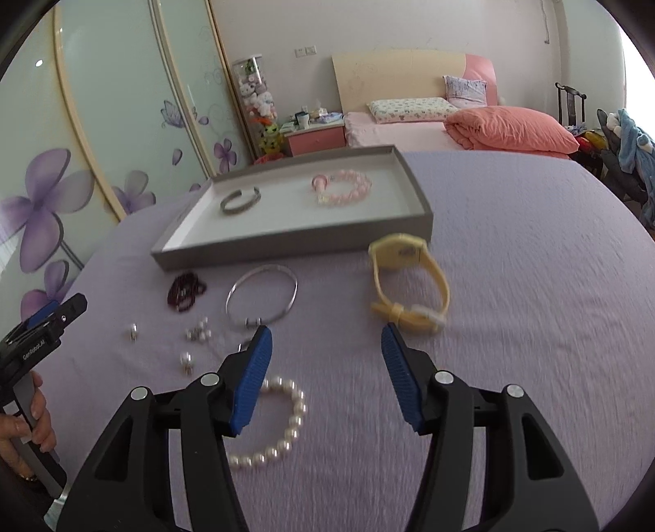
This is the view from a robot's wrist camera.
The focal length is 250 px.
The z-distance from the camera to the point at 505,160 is 35.1cm.
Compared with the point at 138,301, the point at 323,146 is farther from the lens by 155.7cm.
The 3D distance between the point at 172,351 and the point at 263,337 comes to 15.3cm.
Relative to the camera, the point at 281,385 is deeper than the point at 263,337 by 5.1cm.
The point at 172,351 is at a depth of 19.4cm.
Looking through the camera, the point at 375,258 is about 19.4cm away.
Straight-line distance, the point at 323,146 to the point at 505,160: 167.4cm.
